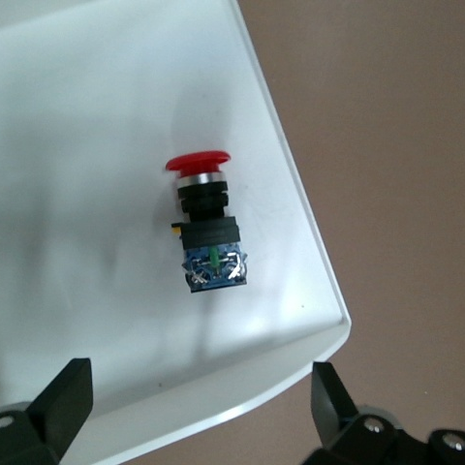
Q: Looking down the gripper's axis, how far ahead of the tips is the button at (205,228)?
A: 6.6 cm
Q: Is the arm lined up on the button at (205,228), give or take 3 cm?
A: no
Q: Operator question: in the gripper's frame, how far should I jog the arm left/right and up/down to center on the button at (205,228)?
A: 0.3 cm to the left / 5.6 cm up
